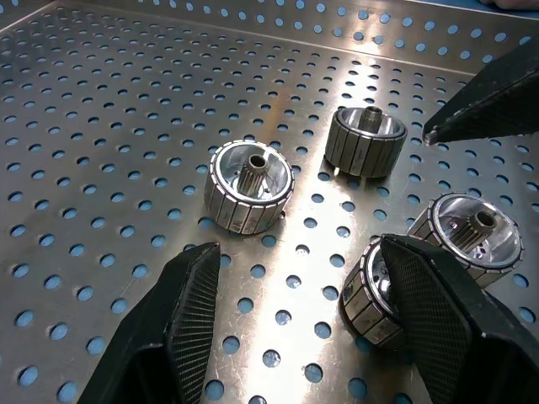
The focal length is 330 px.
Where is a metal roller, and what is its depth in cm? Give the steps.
Location: (365, 139)
Edge pixels: (330, 129), (399, 152)
Apparent size = √((399 − 330)² + (152 − 129)²) = 73 px
True size ≈ 3.6 cm
Depth = focal length × true size ÷ apparent size = 330 × 3.6 ÷ 73 = 16.3 cm
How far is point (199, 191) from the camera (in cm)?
16.1
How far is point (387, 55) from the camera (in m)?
0.260
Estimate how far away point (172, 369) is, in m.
0.064
